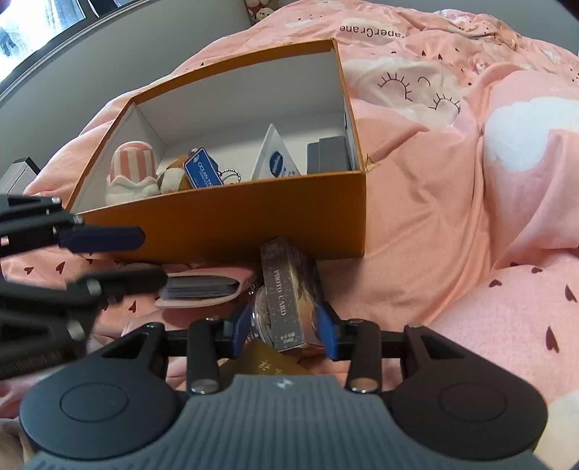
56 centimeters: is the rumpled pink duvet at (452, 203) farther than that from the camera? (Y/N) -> N
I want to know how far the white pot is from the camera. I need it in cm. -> I can't answer that: there isn't a white pot in the photo.
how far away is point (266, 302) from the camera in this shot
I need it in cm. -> around 20 centimeters
